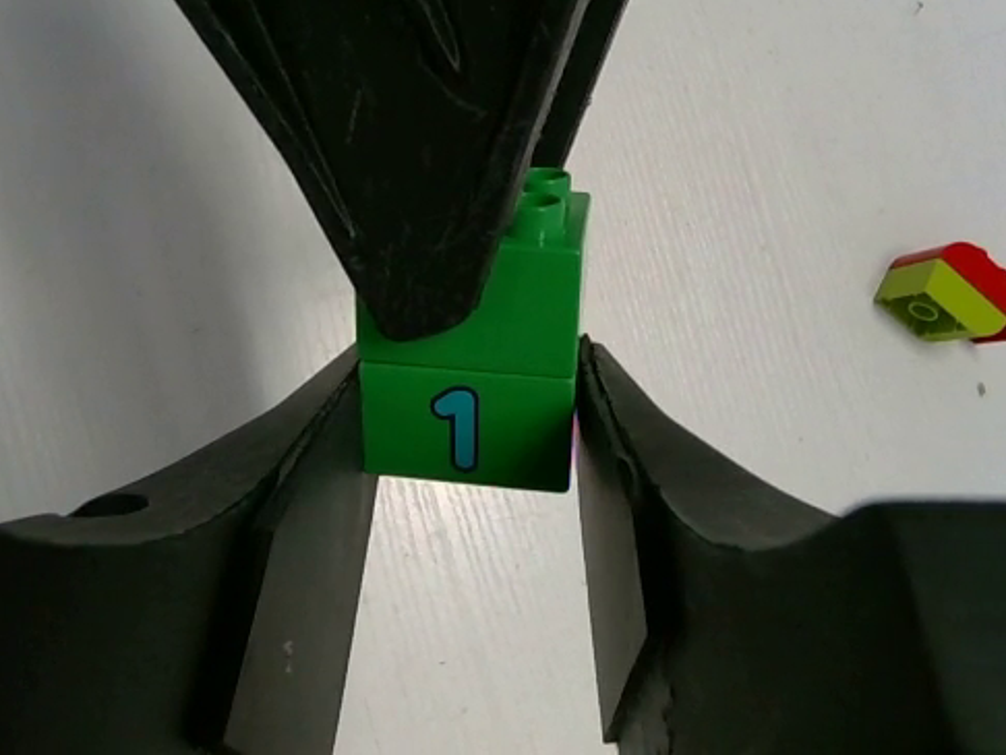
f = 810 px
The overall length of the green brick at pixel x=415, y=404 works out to 0.027m.
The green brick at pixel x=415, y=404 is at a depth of 0.120m.
